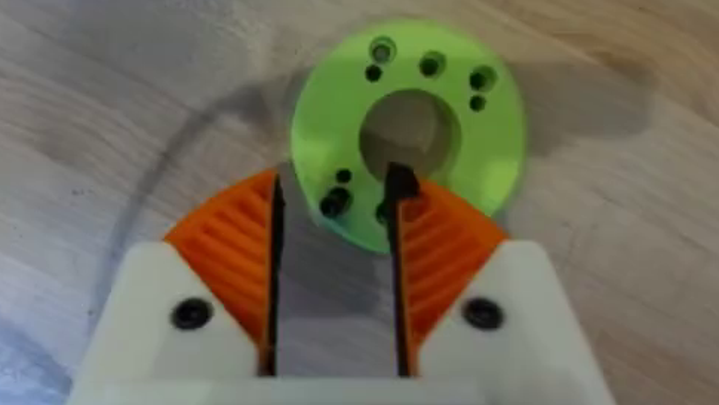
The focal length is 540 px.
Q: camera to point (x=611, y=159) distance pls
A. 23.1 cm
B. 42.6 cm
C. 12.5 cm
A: A
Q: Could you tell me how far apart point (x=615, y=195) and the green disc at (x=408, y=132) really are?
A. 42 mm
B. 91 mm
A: B
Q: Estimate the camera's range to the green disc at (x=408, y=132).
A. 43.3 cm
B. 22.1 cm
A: B
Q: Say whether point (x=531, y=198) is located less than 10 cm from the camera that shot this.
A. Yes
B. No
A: B
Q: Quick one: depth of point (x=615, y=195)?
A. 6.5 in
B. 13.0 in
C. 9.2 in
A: C
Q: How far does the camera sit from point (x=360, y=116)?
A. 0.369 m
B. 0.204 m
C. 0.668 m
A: B
